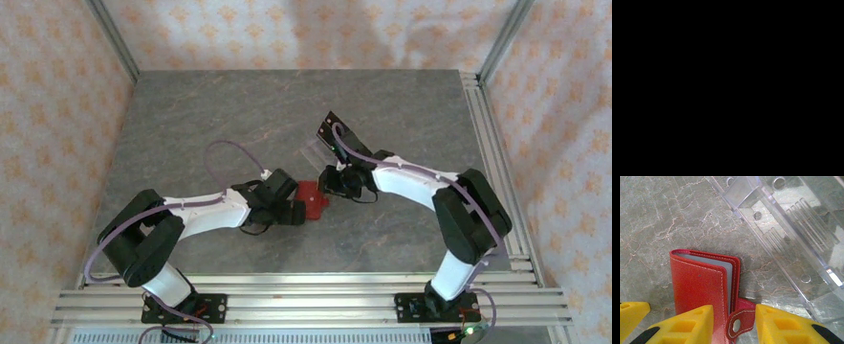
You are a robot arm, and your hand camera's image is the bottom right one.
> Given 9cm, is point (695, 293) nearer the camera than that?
nope
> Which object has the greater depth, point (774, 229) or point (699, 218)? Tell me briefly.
Point (699, 218) is more distant.
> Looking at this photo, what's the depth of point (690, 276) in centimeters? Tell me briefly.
That's 11.9cm.
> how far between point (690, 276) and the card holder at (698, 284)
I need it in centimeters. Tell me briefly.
Around 1.2cm.
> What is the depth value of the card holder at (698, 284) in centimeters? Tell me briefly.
Depth: 11.6cm.
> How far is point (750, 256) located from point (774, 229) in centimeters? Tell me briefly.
approx 3.1cm
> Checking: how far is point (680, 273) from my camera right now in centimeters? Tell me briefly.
Around 12.5cm.
